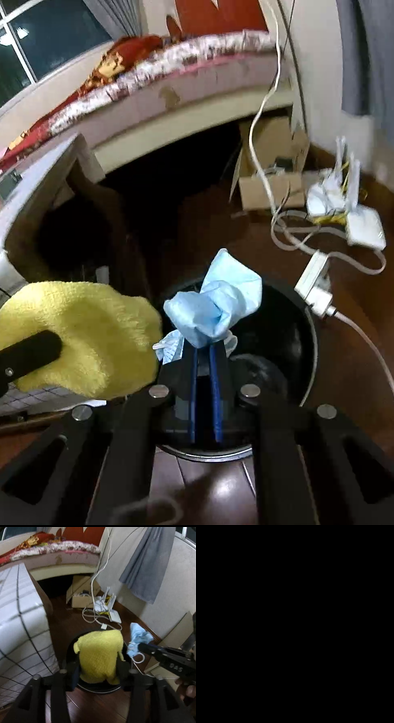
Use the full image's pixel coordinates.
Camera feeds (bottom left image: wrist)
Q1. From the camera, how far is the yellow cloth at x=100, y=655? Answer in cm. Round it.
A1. 9

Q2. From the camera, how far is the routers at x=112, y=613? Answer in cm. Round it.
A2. 79

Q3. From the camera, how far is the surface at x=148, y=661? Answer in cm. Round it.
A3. 59

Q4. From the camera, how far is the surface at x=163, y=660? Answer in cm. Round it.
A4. 10

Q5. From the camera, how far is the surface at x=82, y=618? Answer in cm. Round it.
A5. 72

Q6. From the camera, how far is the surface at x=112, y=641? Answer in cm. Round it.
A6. 10

